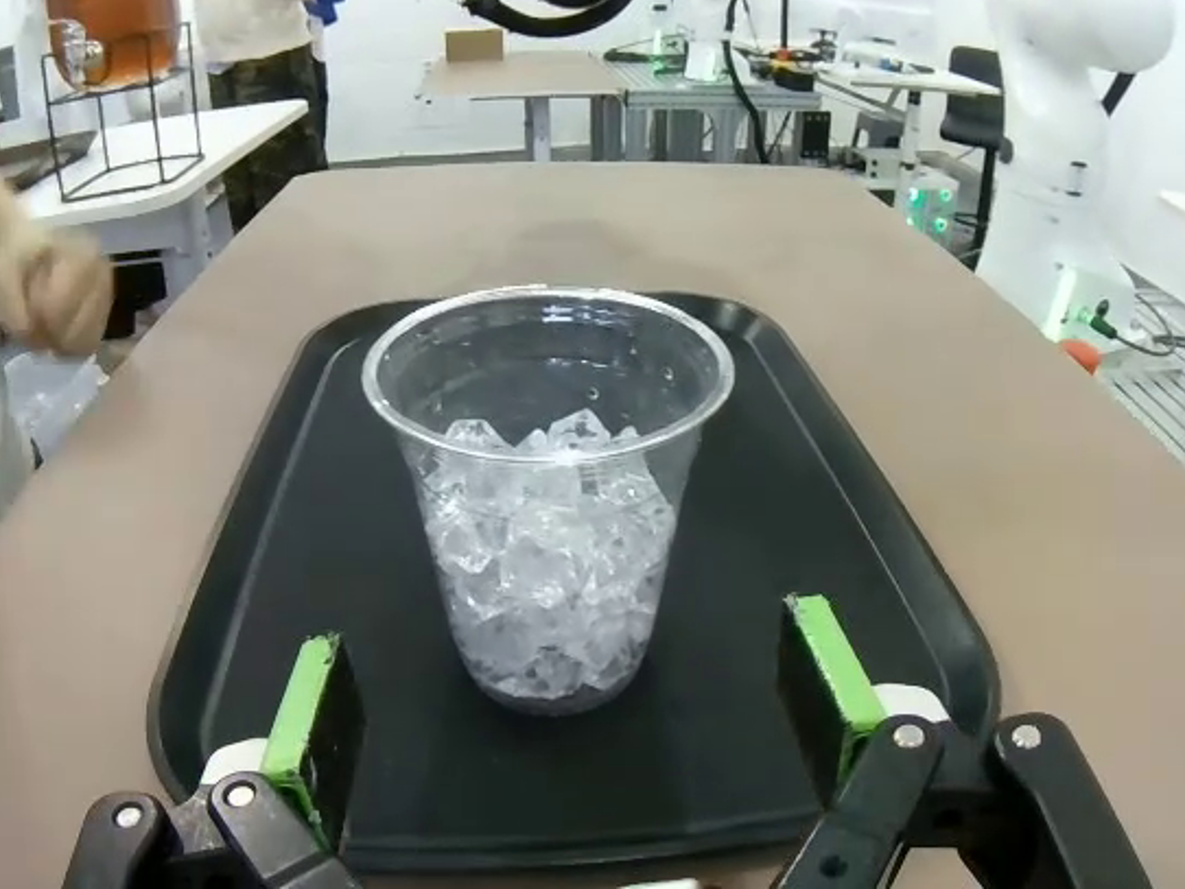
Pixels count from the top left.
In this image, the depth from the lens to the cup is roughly eighteen centimetres.
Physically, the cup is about eleven centimetres in length.
